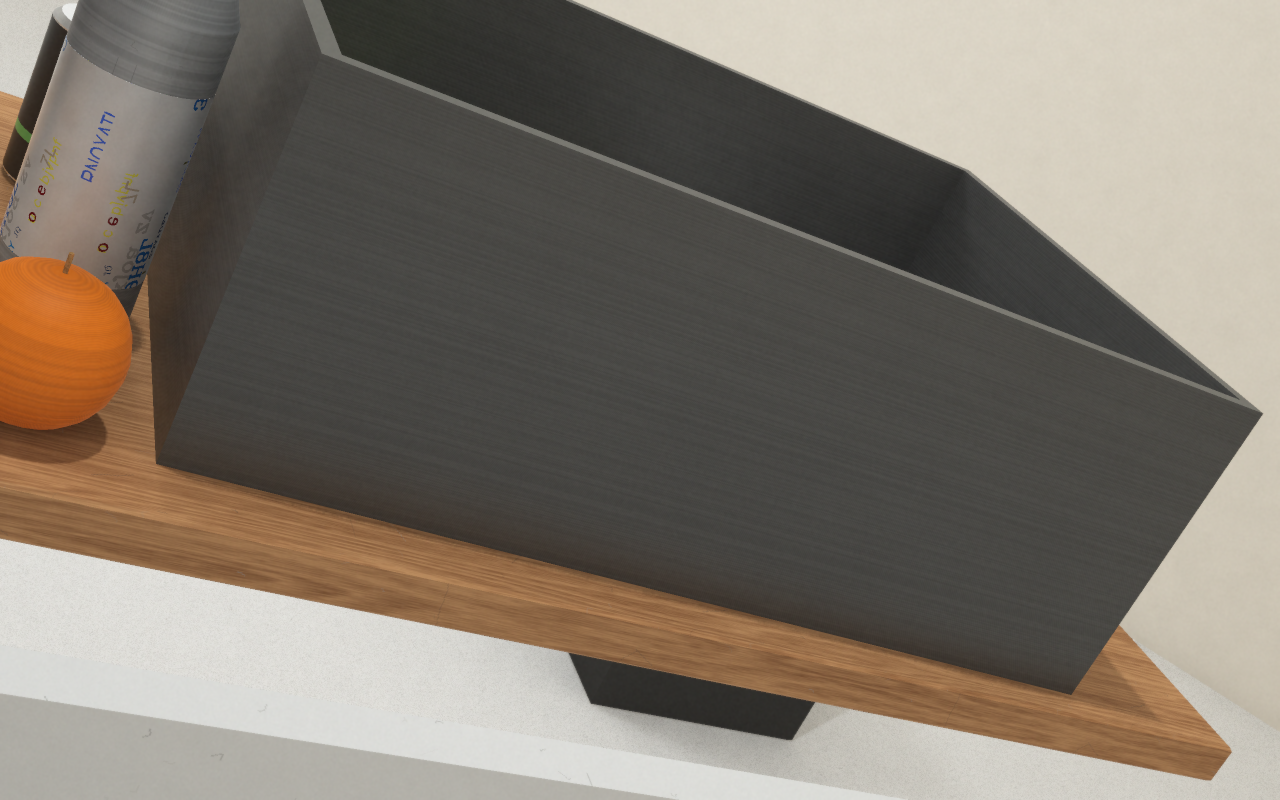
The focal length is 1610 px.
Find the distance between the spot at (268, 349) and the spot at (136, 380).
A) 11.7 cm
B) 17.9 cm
A)
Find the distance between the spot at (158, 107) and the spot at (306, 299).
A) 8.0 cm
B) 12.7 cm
B)
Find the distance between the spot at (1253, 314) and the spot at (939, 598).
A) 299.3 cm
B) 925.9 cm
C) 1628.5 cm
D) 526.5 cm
A)
